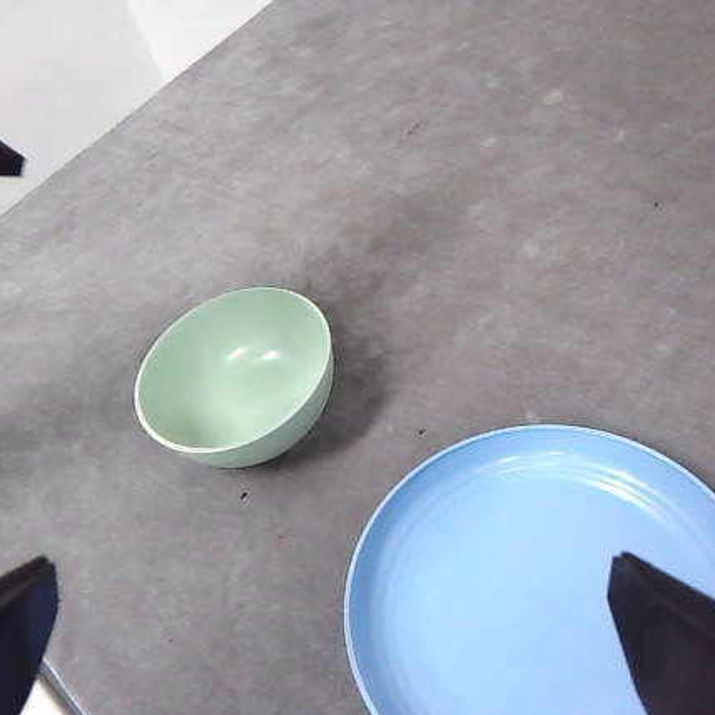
Question: How should the jaws travel relative to themselves to get to the blue plate at (491, 675)?
Answer: 79 millimetres to the right, 192 millimetres down and 195 millimetres forward

Question: What direction, left or right, puts the gripper in line with the green bowl at (231, 388)?
Answer: Left

Question: How far is it, along the gripper's heading, from the fingertips to the green bowl at (231, 388)?
Answer: Around 411 millimetres

